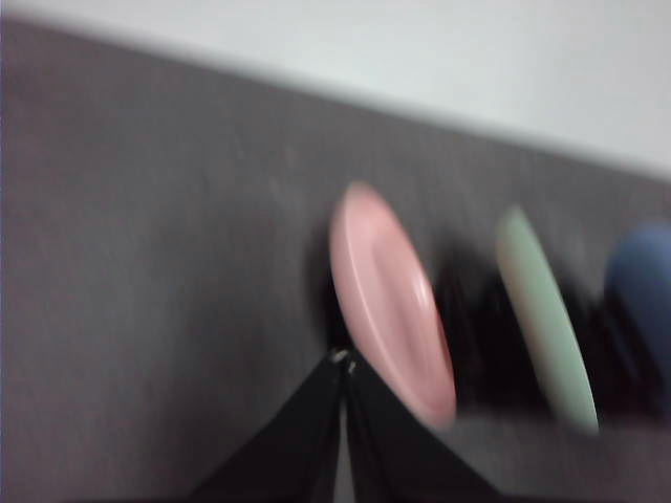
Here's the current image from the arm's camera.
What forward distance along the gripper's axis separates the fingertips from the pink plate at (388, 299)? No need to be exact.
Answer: It's 11 inches.
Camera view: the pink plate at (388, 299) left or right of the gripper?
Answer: Right for the pink plate at (388, 299).
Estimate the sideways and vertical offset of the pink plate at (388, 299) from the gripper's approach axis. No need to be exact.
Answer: It's 2 inches right and 4 inches down.
